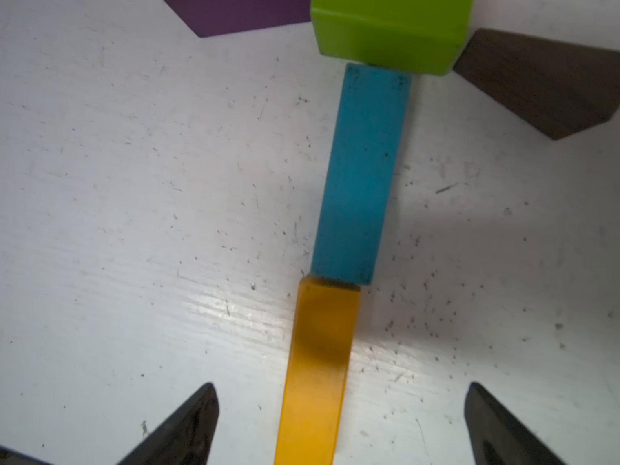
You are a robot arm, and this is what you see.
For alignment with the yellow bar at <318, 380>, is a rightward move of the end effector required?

nope

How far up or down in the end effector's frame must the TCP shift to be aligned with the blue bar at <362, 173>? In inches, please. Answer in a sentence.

The up/down move of the end effector in its own frame that lines it up with the blue bar at <362, 173> is 2.3 inches up.

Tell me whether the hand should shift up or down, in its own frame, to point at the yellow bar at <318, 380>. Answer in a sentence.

To aim directly at the yellow bar at <318, 380>, the end effector must shift, in its own frame, down.

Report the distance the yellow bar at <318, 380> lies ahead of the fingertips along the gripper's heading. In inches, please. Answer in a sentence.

Depth-wise, along the approach, the yellow bar at <318, 380> lies in front of the fingers by 1.1 inches.

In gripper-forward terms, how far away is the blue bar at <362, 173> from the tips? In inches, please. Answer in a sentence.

In the pointing direction, the distance still to close between the jaws and the blue bar at <362, 173> is 2.4 inches.

